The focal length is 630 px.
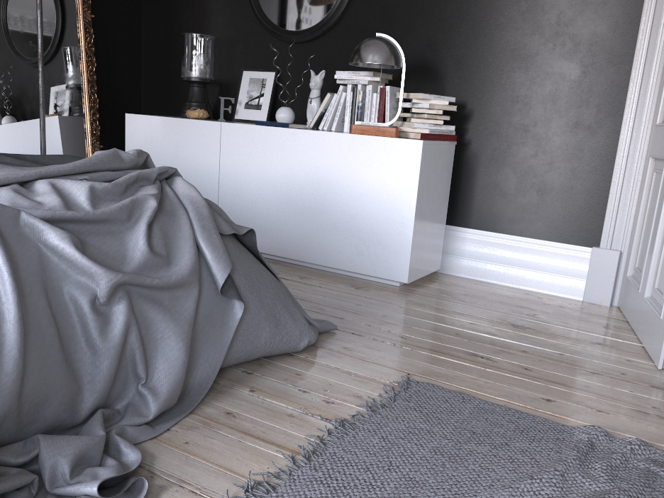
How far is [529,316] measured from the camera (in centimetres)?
343

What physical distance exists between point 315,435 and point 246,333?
1.88 ft

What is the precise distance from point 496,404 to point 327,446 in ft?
2.36

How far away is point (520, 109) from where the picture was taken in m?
3.93

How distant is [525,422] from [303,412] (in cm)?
76

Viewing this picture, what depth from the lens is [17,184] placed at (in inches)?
79.9

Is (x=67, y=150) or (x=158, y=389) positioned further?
(x=67, y=150)

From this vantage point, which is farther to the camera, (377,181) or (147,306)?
(377,181)

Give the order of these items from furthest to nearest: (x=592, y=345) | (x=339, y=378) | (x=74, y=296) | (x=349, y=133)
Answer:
(x=349, y=133) → (x=592, y=345) → (x=339, y=378) → (x=74, y=296)

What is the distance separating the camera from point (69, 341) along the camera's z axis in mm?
1813

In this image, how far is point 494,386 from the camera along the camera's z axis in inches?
96.2

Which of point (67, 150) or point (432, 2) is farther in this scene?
point (67, 150)

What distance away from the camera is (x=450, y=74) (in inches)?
162

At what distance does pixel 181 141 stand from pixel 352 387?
2.76 m

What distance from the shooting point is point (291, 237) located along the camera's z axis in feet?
13.5

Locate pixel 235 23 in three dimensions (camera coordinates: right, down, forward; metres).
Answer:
(-0.74, -1.74, 4.91)

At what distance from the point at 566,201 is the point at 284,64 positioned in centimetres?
226

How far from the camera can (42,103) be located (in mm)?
3972

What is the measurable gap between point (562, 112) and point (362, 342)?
2015 mm

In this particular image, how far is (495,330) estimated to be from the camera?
3143mm

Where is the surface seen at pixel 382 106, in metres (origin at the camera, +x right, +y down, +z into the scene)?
(0.32, -0.90, 4.00)

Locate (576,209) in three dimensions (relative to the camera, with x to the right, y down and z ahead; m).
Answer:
(1.48, -0.24, 3.84)

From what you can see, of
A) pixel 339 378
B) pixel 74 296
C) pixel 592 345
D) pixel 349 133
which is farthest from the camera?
pixel 349 133
